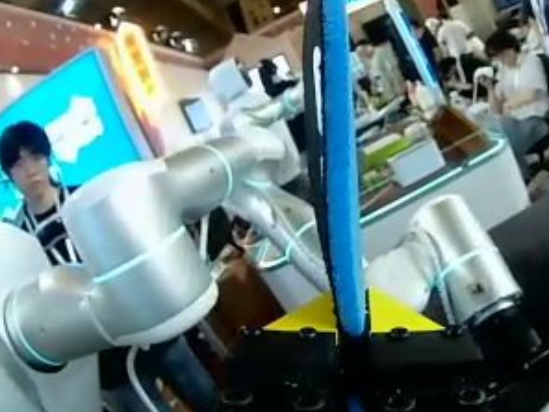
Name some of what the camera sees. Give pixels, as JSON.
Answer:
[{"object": "insole", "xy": [334, 156]}]

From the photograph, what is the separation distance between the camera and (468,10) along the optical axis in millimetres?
5140

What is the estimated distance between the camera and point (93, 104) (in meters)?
1.36

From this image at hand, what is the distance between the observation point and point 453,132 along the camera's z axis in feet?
4.83

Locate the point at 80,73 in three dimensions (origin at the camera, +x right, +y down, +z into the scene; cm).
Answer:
(-78.1, -47.2, 133.3)

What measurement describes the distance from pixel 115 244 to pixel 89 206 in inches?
1.83

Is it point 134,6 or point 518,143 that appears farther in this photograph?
point 134,6

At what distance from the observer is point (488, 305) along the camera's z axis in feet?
1.39

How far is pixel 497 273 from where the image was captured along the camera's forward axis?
434 mm

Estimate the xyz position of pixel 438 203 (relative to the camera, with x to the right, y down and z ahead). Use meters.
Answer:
(0.233, 0.000, 0.524)

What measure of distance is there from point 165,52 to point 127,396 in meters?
5.70

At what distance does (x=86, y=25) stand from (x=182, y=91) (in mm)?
2061

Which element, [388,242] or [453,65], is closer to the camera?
[388,242]

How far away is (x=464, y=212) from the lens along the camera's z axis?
19.67 inches

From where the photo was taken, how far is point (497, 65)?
2320mm

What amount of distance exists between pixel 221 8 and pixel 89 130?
6080mm

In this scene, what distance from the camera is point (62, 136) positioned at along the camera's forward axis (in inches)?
54.54

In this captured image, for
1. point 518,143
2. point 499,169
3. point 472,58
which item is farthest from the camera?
point 472,58
